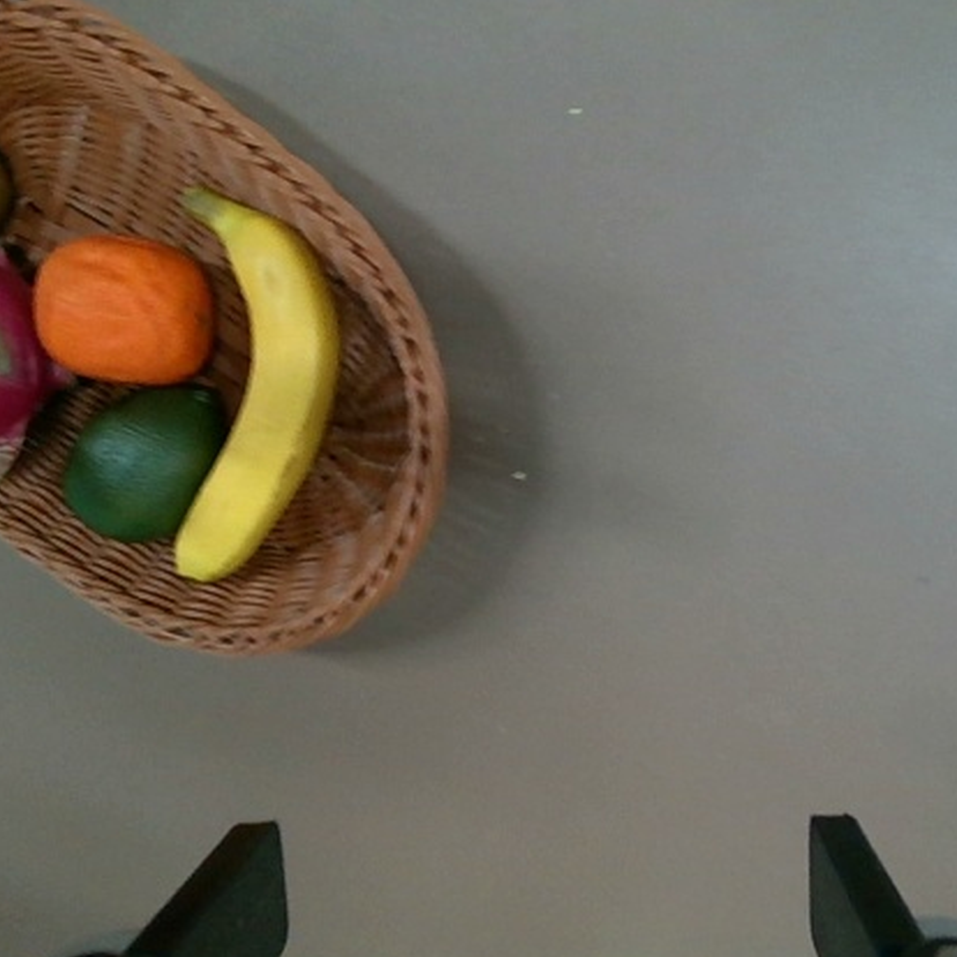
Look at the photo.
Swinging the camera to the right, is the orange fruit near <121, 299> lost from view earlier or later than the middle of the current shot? earlier
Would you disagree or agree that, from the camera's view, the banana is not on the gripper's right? agree
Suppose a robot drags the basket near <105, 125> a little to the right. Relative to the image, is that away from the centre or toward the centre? toward the centre
